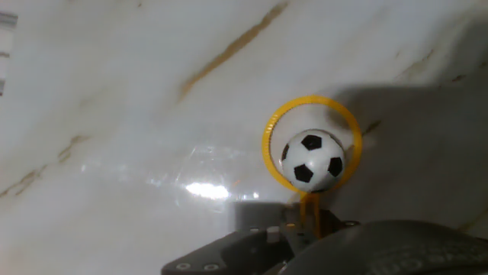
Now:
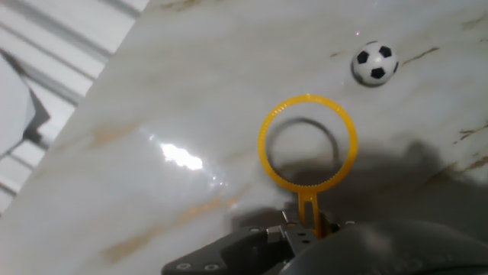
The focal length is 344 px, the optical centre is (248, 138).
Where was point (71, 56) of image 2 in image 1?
out of view
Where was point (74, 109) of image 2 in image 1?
out of view
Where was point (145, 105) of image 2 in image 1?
out of view
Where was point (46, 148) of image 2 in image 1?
out of view
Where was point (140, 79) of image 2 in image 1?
out of view
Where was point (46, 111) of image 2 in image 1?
out of view
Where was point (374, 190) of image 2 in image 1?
out of view
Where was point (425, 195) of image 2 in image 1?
out of view
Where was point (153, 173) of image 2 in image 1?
out of view
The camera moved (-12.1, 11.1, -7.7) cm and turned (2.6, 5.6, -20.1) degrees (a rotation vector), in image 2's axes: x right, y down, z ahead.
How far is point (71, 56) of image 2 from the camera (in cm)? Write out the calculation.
Same point in image 1: out of view, so can't triangulate
Estimated depth ≈ 29.3 cm
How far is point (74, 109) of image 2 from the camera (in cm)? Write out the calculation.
Same point in image 1: out of view, so can't triangulate
Estimated depth ≈ 28.9 cm
